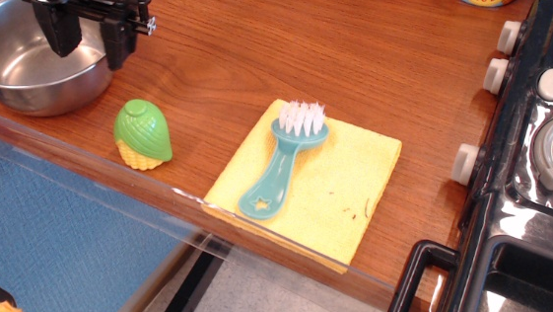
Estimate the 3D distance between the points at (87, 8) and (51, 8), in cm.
2.6
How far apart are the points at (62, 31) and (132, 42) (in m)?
0.051
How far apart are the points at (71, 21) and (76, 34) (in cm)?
1.4
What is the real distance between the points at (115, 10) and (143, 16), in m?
0.019
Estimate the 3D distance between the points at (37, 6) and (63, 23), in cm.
2.6
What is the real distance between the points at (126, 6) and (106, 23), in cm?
1.7
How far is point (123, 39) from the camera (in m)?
0.413
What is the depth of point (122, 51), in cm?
42.1
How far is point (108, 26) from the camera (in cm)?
40.4
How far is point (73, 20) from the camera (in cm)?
44.8
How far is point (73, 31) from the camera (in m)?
0.452
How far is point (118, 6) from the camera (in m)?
0.405
